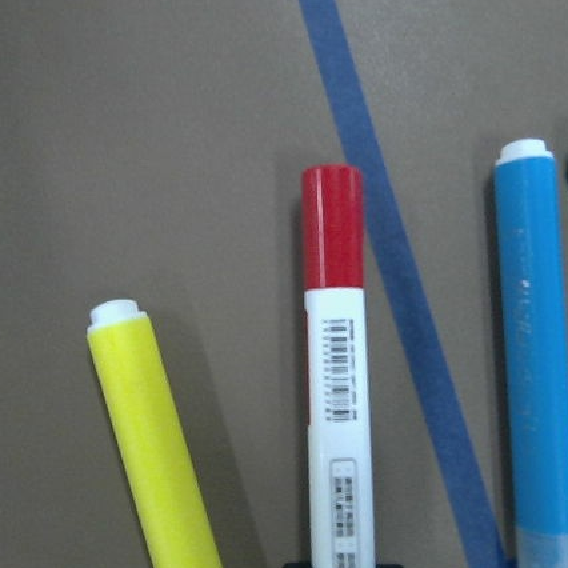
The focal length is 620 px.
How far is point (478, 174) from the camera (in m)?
0.194
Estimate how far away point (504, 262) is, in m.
0.175
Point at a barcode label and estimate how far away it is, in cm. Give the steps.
Position in the image: (339, 331)
Edges: (337, 319), (341, 420)
Size in pixels = √((341 - 337)² + (420 - 319)²) = 101 px
True size ≈ 2.5 cm
Depth = focal length × true size / size in pixels = 620 × 2.5 / 101 = 15.3 cm
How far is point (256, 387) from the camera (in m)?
0.182
